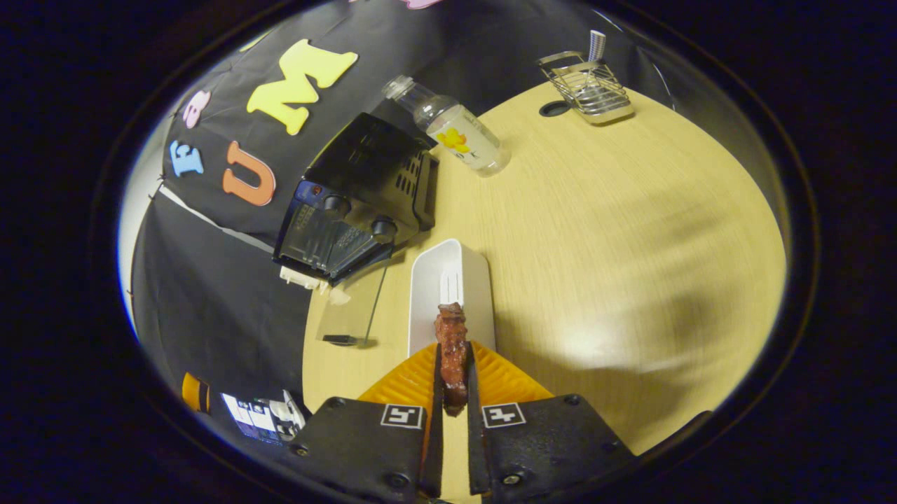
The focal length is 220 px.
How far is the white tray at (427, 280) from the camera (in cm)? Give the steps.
Physical size ≈ 7.3 cm
Edge pixels: (409, 298), (491, 293)
Apparent size = √((491 − 409)² + (298 − 293)²) = 82 px
Depth = focal length × physical size ÷ apparent size = 220 × 7.3 ÷ 82 = 19.6 cm
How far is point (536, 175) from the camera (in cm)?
21.3
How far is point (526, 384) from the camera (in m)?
0.082
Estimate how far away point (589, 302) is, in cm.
13.5
